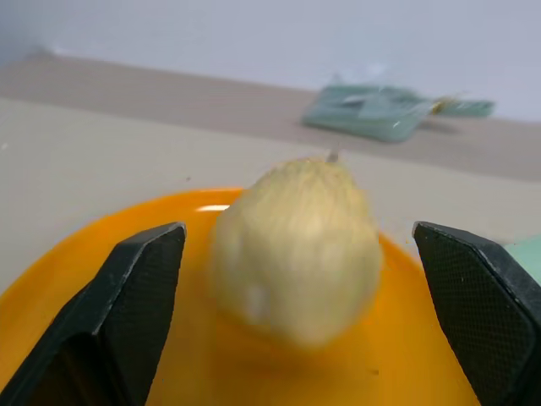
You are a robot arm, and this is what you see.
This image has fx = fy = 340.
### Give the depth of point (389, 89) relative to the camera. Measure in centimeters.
46.0 cm

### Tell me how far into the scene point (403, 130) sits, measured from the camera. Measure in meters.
0.379 m

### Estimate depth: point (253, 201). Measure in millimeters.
136 mm

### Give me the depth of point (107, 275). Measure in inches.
2.6 in

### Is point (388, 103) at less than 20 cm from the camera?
nope

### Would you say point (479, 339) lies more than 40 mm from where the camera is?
yep

